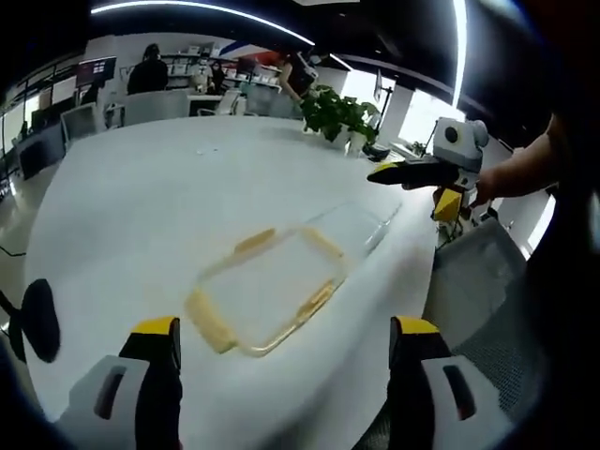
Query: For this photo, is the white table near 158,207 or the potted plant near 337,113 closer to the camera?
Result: white table
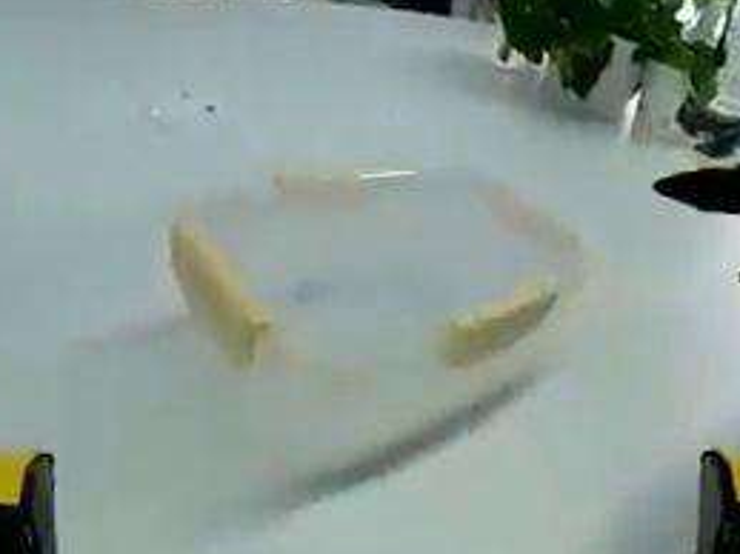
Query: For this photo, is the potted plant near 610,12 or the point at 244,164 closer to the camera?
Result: point at 244,164
